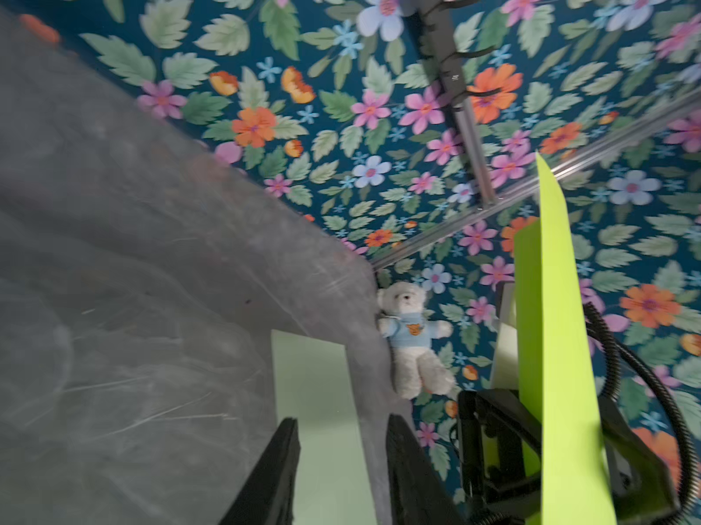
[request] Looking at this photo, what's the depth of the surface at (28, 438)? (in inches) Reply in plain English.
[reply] Seen from the camera, the surface at (28, 438) lies at a depth of 8.2 inches.
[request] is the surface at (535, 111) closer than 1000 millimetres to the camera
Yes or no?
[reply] Yes.
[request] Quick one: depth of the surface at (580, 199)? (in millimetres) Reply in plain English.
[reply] In camera coordinates, the surface at (580, 199) has a depth of 767 millimetres.
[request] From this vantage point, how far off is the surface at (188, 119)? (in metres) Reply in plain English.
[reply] From the lens, the surface at (188, 119) is about 0.479 metres away.
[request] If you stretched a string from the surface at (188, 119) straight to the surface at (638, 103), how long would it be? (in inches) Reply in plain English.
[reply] Straight-line distance, the surface at (188, 119) to the surface at (638, 103): 37.3 inches.
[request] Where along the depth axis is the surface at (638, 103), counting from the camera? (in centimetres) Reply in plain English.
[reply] The surface at (638, 103) is at a depth of 67.4 centimetres.
